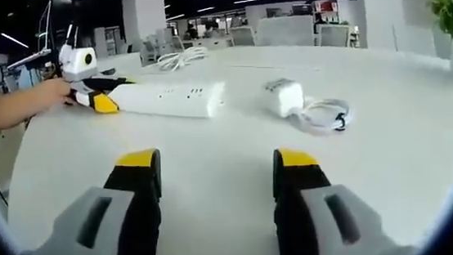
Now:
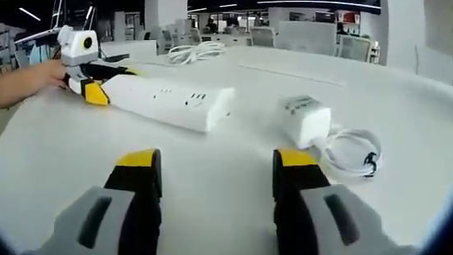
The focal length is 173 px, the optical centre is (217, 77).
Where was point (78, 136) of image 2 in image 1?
[98, 139]
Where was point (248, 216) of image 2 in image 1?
[252, 164]
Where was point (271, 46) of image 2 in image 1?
[252, 44]
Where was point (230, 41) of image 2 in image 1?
[211, 44]
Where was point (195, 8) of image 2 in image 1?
[172, 16]
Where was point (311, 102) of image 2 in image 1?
[287, 81]
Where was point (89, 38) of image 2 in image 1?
[89, 55]
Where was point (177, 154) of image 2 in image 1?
[188, 135]
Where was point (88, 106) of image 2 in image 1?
[99, 116]
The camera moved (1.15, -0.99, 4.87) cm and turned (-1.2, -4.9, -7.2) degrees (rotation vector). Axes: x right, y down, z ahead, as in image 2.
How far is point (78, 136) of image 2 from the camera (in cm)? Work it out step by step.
Same point in image 1: (98, 139)
Lens distortion: too large to triangulate
Depth by eye ~ 14.1 cm
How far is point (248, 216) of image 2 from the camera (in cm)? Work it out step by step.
Same point in image 1: (252, 164)
Lens distortion: too large to triangulate
Depth by eye ~ 7.7 cm
